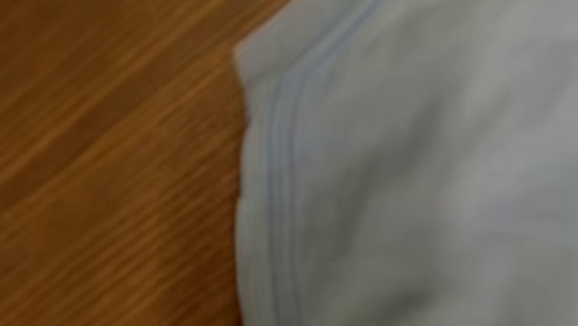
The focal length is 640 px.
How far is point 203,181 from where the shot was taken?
9.74 inches

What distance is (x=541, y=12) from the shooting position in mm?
222

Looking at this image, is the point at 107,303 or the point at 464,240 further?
the point at 107,303

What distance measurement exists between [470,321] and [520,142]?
0.228 ft

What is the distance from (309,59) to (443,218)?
0.251 ft

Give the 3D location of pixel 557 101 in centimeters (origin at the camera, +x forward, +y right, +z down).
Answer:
(22.1, 9.8, -2.3)

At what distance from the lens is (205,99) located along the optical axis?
0.246m

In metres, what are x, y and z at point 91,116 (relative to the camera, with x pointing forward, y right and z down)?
(0.254, -0.071, -0.017)

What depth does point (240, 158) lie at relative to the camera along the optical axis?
0.244m

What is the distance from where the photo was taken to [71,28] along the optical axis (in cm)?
25.4

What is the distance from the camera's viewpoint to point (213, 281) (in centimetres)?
24.8

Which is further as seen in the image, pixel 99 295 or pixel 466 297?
pixel 99 295

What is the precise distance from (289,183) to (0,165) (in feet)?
0.355

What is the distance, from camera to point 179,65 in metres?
0.247

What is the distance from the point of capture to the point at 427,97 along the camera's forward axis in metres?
0.231

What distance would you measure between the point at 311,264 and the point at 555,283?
9.1 cm

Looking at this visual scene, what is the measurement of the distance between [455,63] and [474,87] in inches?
0.44

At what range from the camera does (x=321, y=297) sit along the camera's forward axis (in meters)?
0.240

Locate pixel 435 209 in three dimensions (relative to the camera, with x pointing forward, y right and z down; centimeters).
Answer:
(23.1, 5.4, 1.7)

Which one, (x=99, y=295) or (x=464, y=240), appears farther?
(x=99, y=295)

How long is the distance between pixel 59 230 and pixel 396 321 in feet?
0.428
